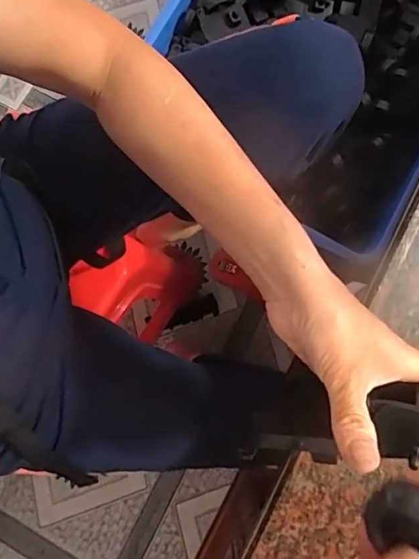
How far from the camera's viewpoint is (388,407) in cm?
30.6

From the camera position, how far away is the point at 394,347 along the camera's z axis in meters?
0.311

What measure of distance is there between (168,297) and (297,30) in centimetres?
72.3

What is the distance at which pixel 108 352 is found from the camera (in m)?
0.575

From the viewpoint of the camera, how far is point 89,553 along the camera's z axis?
3.401 feet

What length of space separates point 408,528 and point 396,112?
24.57 inches

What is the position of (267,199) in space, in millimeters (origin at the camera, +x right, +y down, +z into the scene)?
(38, -52, 318)

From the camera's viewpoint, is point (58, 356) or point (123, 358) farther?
point (123, 358)

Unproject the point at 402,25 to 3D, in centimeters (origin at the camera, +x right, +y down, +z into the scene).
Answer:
(30.7, -40.4, 75.1)

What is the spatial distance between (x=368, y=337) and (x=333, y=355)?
28 mm

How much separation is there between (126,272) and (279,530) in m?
0.336

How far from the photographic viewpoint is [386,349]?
0.308 metres

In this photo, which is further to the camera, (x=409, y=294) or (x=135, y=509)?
(x=135, y=509)

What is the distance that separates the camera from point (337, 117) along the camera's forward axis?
1.232 feet

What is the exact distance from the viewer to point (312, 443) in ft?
1.070

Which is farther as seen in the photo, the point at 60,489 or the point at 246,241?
the point at 60,489

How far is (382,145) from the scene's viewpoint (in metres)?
0.727

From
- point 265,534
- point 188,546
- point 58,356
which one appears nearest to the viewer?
point 265,534

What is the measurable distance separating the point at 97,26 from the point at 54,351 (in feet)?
0.985

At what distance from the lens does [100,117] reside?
361 millimetres

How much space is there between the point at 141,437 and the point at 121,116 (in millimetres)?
349

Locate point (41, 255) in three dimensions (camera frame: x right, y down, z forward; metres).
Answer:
(-0.150, -0.022, 0.443)

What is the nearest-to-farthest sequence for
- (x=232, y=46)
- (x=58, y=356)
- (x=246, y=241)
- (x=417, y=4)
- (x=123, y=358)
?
1. (x=246, y=241)
2. (x=232, y=46)
3. (x=58, y=356)
4. (x=123, y=358)
5. (x=417, y=4)
